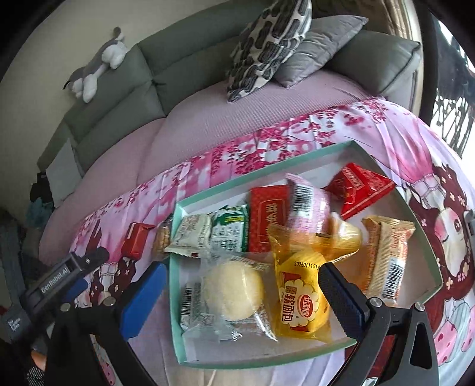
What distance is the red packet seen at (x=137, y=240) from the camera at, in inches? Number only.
11.1
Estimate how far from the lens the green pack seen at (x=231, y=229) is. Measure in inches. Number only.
8.5
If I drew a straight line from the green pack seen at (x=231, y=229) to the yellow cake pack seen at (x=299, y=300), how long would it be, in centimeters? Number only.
11.8
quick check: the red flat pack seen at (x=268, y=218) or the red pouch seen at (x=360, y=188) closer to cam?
red pouch
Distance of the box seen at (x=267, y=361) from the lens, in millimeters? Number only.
137
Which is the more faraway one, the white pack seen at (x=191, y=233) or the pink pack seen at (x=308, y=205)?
white pack
